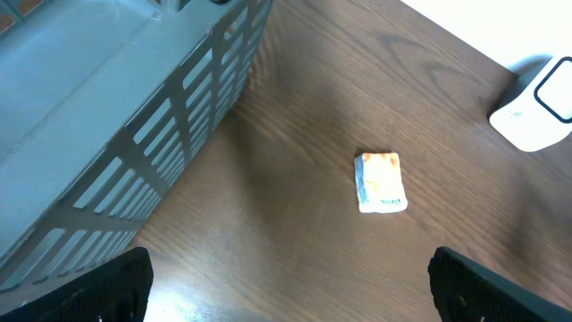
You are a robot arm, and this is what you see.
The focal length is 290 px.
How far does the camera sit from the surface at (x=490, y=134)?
0.463 m.
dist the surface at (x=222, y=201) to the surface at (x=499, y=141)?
0.442 m.
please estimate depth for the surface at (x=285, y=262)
0.340 m.
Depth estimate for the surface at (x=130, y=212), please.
0.223 m.
